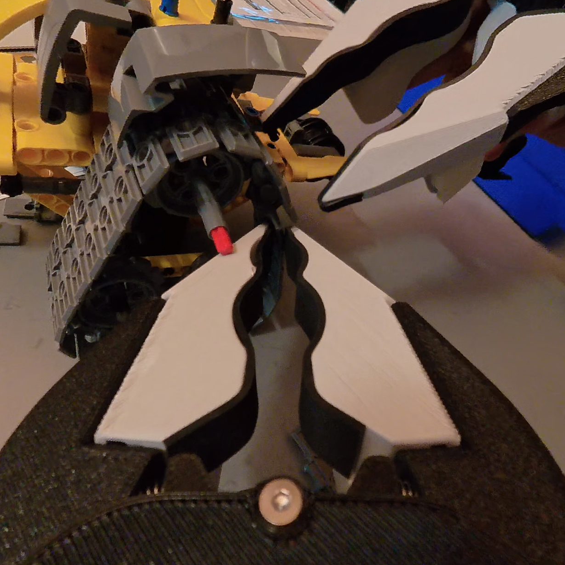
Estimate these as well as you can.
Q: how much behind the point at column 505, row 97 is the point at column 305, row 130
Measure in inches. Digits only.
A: 2.8
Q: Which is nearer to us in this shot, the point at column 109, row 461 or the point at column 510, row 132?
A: point at column 109, row 461
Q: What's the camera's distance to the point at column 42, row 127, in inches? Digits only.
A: 4.9
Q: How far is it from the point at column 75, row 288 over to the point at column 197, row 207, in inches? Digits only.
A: 2.2
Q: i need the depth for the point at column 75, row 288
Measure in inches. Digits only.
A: 5.2
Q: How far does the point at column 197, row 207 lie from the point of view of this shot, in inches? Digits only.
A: 4.5
